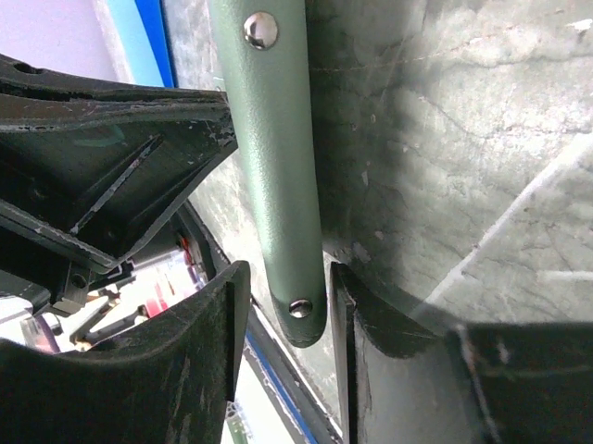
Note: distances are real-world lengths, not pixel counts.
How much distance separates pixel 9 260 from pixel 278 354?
18.9cm

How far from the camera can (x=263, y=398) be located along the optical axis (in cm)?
39.9

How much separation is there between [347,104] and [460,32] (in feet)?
0.138

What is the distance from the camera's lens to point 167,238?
0.436 metres

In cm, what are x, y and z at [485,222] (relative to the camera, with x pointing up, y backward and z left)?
(0.0, -8.3, -4.0)

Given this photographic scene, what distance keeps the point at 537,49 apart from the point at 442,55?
0.020 metres

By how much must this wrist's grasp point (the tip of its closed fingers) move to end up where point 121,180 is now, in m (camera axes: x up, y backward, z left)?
(0.033, -0.002, 0.063)

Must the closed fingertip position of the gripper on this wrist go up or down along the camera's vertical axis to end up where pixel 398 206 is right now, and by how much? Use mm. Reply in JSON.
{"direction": "up", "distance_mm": 22}

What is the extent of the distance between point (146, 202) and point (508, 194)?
5.34 inches

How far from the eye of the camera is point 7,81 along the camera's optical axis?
134 millimetres

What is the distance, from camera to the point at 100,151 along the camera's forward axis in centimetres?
14.5

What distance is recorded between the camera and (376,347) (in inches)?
2.65

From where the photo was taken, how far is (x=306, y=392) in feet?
0.847

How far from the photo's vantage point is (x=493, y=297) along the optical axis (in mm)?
89

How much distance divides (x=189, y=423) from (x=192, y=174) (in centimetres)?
10.7

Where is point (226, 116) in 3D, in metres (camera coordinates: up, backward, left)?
(0.039, -0.150, 0.026)

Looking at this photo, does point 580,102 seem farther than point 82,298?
No

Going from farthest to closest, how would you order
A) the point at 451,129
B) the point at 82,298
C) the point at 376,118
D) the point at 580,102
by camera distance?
the point at 82,298
the point at 376,118
the point at 451,129
the point at 580,102

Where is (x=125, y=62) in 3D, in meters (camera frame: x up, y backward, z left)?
(0.184, -0.464, 0.197)

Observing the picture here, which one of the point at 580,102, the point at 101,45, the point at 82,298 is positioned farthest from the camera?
the point at 101,45

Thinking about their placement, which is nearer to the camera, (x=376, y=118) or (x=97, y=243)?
(x=376, y=118)

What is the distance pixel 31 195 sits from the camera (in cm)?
14.1

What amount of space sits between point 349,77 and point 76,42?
603 millimetres

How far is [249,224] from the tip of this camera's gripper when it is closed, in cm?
9.7

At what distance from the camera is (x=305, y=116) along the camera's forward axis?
96 mm

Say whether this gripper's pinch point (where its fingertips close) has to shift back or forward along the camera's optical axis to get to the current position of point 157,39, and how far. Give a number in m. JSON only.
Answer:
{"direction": "forward", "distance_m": 0.103}
